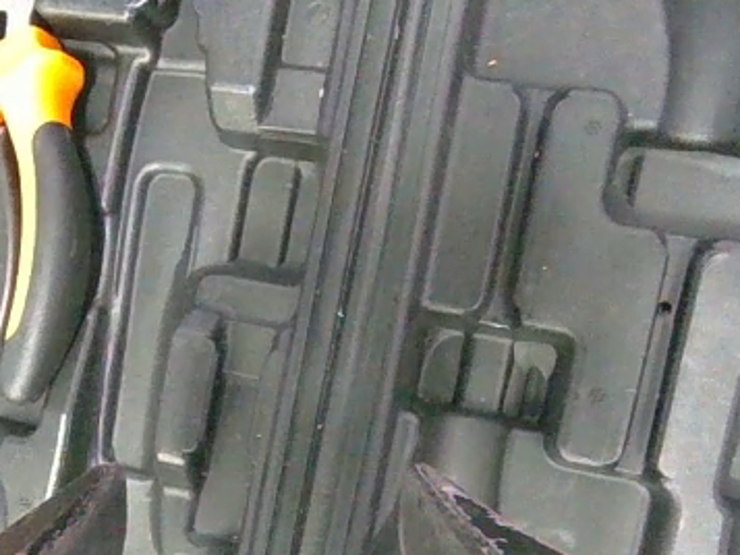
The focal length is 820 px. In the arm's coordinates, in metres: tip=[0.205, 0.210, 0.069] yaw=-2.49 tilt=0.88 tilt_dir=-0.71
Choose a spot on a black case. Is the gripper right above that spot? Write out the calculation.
Black case: at (513, 183)
Where the gripper would land: (306, 460)
Gap right in the image ≈ 0.046 m
Gap up in the image ≈ 0.060 m
Image right, in the arm's axes = (cos(yaw), sin(yaw)) = (cos(-2.49), sin(-2.49)) = (-0.795, -0.606)
Image up, in the arm's axes = (-sin(yaw), cos(yaw)) = (0.606, -0.795)
Move = gap right × image right + gap up × image up = 0.046 × (-0.795, -0.606) + 0.060 × (0.606, -0.795) = (0.000, -0.076) m
New position = tip + move = (0.205, 0.210) + (0.000, -0.076) = (0.205, 0.134) m
Distance to move = √(0.000² + (-0.076)²) = 0.076 m
Lined up (within 0.02 m)? 0.076 ≥ 0.02, so no
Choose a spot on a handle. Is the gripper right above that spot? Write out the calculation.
Handle: at (38, 79)
Where the gripper would land: (306, 460)
Gap right in the image ≈ -0.064 m
Gap up in the image ≈ 0.091 m
Image right, in the arm's axes = (cos(yaw), sin(yaw)) = (cos(-2.49), sin(-2.49)) = (-0.795, -0.606)
Image up, in the arm's axes = (-sin(yaw), cos(yaw)) = (0.606, -0.795)
Move = gap right × image right + gap up × image up = -0.064 × (-0.795, -0.606) + 0.091 × (0.606, -0.795) = (0.106, -0.034) m
New position = tip + move = (0.205, 0.210) + (0.106, -0.034) = (0.311, 0.176) m
Distance to move = √(0.106² + (-0.034)²) = 0.111 m
Lined up (within 0.02 m)? 0.111 ≥ 0.02, so no
